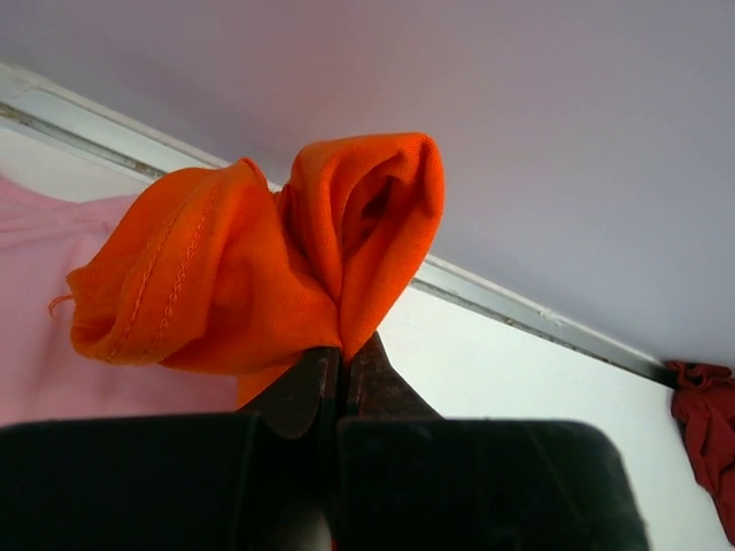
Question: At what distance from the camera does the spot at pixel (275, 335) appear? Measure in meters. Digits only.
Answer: 0.117

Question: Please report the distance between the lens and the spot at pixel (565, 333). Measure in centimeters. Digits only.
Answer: 56.5

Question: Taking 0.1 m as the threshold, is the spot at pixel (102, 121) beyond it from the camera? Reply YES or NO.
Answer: YES

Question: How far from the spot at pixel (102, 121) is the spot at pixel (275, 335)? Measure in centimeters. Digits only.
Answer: 29.7

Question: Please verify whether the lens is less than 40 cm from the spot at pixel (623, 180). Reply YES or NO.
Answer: YES

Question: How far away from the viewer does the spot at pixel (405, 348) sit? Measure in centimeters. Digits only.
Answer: 42.0

